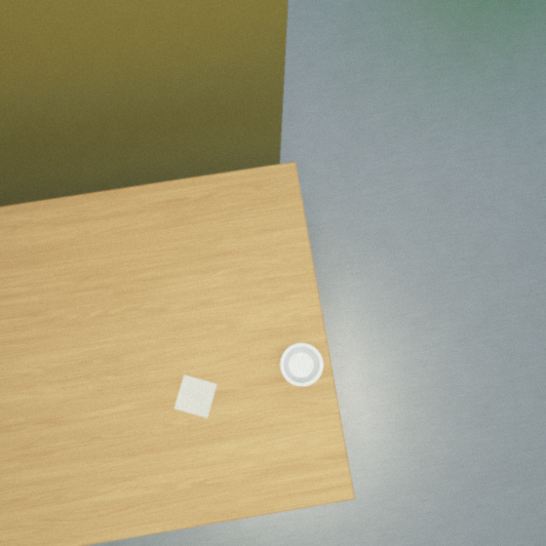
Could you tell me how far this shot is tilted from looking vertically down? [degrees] 10
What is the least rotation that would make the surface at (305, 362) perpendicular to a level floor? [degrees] 89
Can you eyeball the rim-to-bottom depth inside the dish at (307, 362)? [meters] 0.018
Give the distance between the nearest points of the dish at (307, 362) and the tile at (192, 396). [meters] 0.100
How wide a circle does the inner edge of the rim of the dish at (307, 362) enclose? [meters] 0.054
